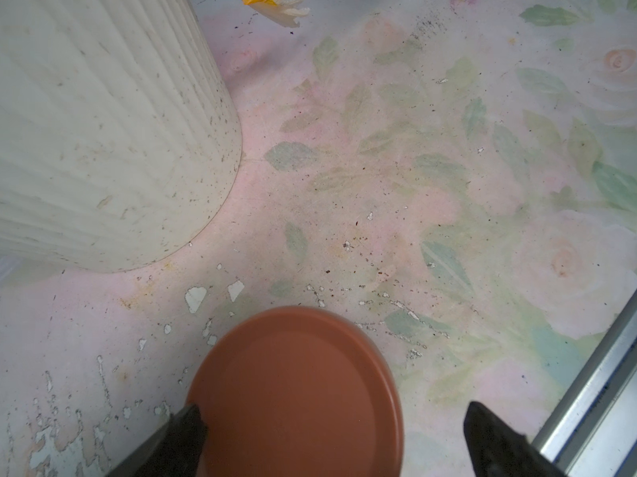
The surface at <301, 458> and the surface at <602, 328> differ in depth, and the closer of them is the surface at <301, 458>.
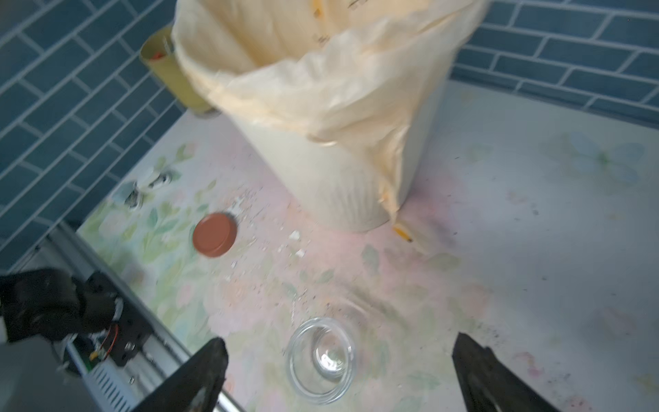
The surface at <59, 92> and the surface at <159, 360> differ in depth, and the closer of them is the surface at <159, 360>.
